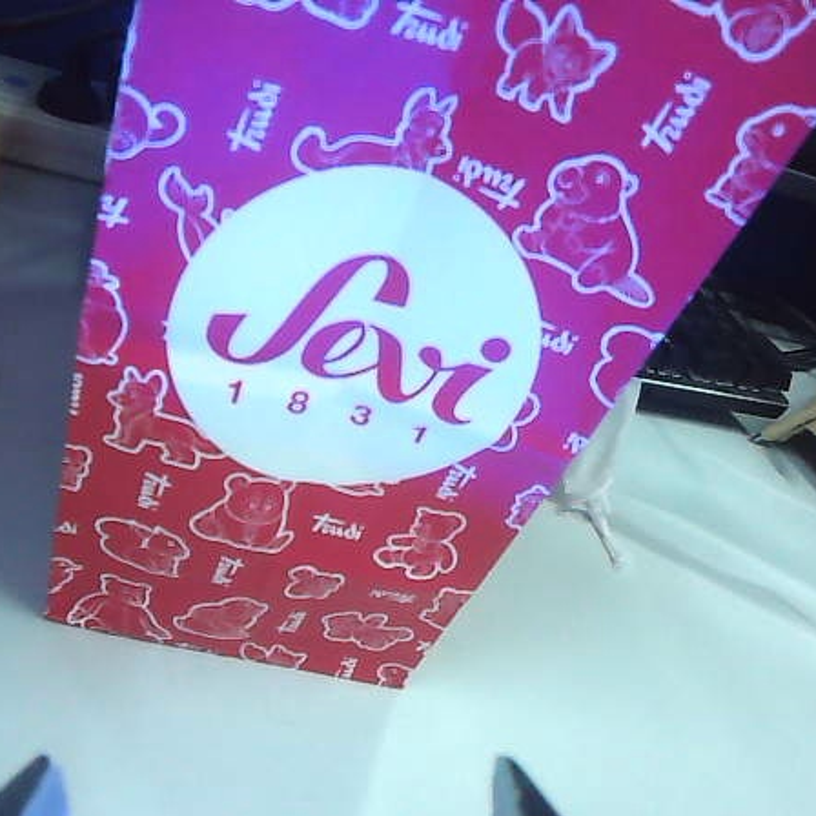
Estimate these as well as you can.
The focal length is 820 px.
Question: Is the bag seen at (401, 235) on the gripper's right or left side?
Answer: right

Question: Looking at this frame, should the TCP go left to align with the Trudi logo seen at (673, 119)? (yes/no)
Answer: no

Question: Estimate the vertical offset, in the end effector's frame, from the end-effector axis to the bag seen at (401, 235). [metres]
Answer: 0.035 m up

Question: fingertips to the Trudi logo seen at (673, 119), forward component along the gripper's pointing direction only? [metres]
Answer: 0.090 m

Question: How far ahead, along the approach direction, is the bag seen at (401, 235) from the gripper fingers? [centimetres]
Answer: 9.9 cm

